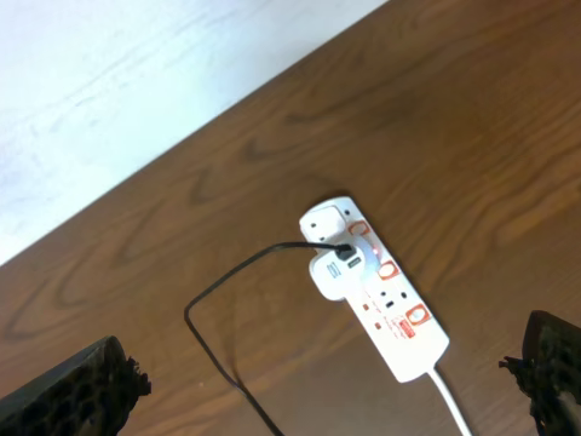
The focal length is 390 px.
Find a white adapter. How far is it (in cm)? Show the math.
Pixel: (358, 276)
Edges: (370, 336), (421, 299)
Apparent size = sqrt((421 - 370)^2 + (336 - 299)^2) = 63 px
Real size: about 6.5 cm
Distance from the camera = focal length * real size / apparent size = 390 * 6.5 / 63 = 40.2 cm
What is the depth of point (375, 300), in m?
0.412
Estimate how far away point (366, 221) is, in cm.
46.7
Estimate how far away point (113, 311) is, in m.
0.515
